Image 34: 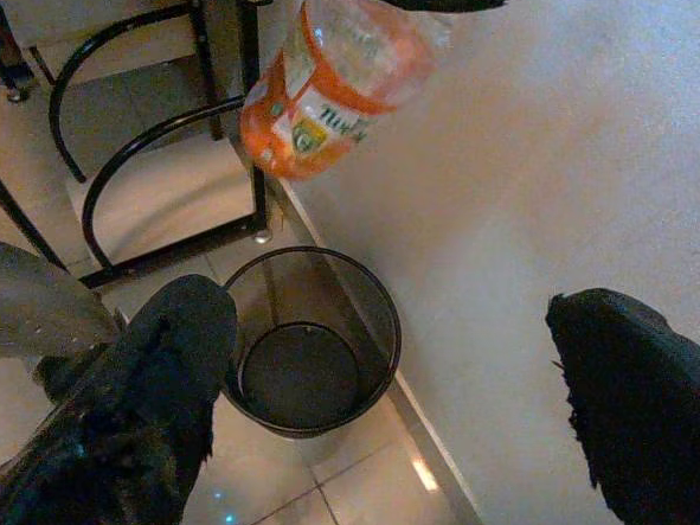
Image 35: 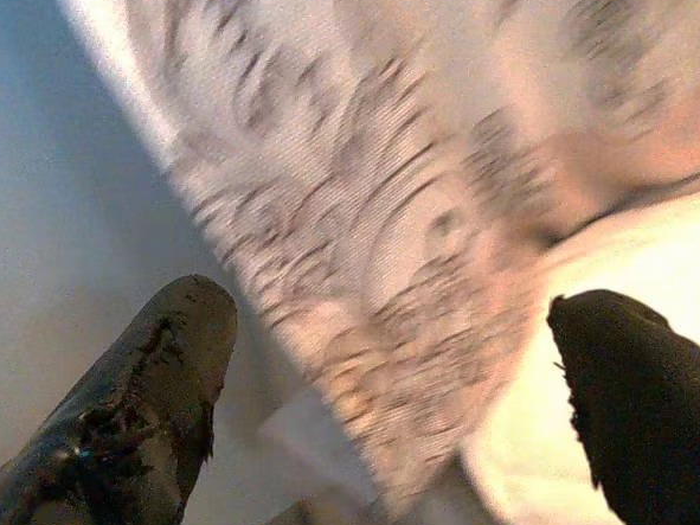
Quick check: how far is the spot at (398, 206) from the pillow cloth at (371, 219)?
1.1 cm

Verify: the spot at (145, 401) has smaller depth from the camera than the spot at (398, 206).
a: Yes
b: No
a

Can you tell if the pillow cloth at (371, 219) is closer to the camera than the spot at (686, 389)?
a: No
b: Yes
a

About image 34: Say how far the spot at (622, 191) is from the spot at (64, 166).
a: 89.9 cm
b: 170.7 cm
a

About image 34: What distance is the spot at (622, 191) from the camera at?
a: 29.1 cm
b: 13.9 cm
a

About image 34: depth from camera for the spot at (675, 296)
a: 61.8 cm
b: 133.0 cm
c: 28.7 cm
c

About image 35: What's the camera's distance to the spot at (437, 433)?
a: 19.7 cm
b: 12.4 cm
a

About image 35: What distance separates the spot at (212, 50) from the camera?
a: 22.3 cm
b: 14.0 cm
b

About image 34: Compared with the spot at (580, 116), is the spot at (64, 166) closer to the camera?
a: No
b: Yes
a

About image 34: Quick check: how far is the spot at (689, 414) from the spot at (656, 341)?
1.2 cm

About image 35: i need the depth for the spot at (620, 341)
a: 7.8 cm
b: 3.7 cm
a

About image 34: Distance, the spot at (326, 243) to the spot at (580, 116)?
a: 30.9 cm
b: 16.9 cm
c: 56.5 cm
c

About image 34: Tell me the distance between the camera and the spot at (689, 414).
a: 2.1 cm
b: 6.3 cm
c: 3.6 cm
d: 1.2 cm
b

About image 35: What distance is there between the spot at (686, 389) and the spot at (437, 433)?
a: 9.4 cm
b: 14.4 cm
b

